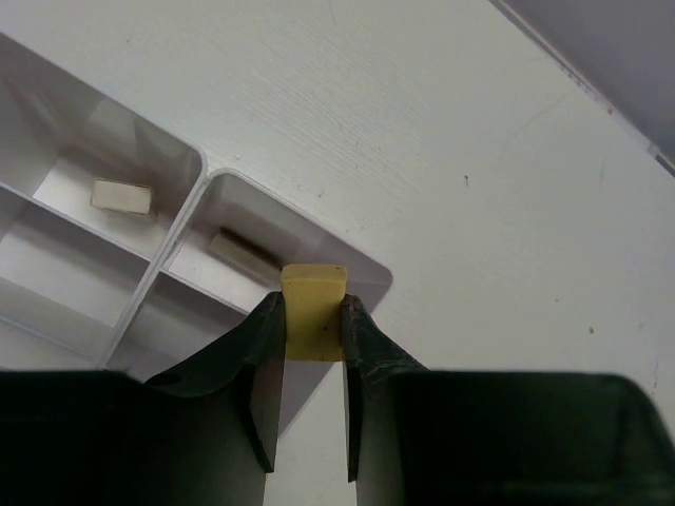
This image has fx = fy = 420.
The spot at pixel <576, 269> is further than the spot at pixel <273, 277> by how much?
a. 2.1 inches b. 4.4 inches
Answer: b
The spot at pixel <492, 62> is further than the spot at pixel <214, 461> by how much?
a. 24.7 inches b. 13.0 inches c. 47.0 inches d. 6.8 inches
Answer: b
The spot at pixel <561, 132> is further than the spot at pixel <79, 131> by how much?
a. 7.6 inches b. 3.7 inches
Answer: a
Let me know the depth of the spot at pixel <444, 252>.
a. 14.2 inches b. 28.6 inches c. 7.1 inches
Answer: a
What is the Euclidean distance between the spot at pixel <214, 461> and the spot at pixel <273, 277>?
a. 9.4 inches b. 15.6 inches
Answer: a
